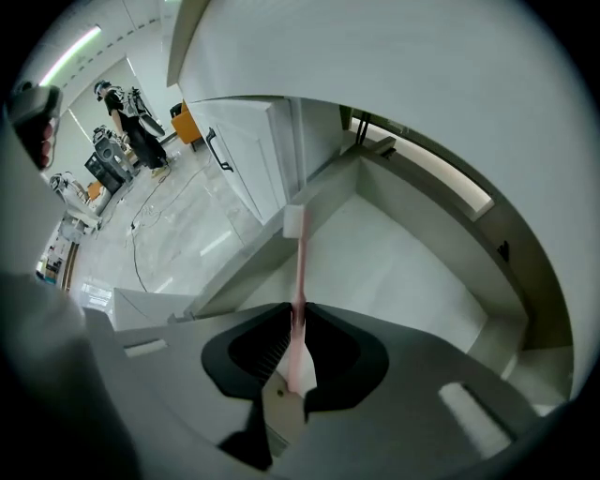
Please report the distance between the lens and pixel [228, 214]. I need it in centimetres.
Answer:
88.7
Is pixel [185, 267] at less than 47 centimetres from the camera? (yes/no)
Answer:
no
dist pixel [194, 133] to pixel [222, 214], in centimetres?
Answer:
156.2
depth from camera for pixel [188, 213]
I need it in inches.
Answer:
37.4
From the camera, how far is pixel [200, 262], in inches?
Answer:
29.5
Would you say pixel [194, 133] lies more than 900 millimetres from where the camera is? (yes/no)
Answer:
yes
